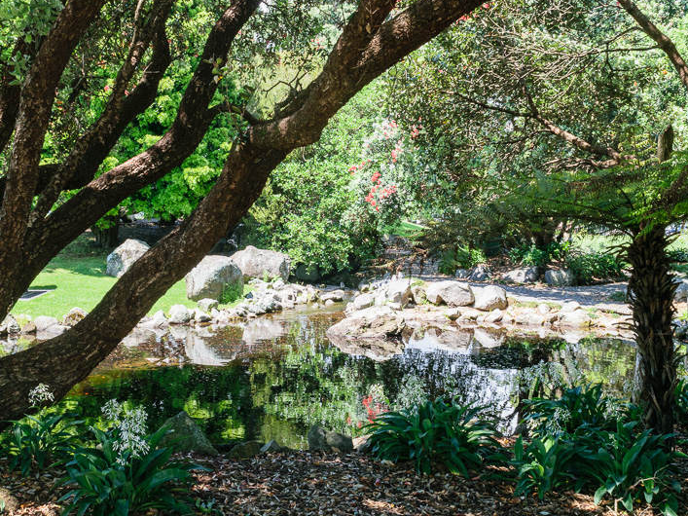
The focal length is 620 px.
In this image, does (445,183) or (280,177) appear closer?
(445,183)

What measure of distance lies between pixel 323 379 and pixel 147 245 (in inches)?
524

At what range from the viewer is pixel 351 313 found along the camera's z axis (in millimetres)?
13660

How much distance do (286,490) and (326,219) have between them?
14.2 m

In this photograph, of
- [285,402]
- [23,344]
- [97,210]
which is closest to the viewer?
[97,210]

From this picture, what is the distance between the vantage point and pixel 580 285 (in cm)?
1756

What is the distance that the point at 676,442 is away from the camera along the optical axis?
531cm

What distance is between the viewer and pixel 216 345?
1088cm

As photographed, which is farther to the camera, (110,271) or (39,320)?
(110,271)

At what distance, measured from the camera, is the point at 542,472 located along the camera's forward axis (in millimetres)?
4213

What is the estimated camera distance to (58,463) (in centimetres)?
417

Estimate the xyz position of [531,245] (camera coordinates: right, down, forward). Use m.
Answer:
(5.51, -0.34, 18.81)

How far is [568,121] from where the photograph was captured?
9.86 metres

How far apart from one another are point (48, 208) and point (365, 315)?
8520 mm

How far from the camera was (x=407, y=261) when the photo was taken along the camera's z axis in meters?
17.9

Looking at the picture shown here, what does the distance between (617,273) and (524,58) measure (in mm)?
11466

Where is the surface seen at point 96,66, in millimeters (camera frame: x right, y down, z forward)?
(-2981, -2303, 7340)

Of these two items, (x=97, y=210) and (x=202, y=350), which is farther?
(x=202, y=350)

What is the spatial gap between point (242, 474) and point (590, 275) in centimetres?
1544

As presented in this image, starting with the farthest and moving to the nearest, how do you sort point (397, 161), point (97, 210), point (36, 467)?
point (397, 161), point (97, 210), point (36, 467)

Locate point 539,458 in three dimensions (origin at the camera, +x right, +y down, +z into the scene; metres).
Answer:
(1.34, 1.38, 4.33)

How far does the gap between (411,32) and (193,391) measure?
221 inches

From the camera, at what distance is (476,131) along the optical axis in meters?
9.81
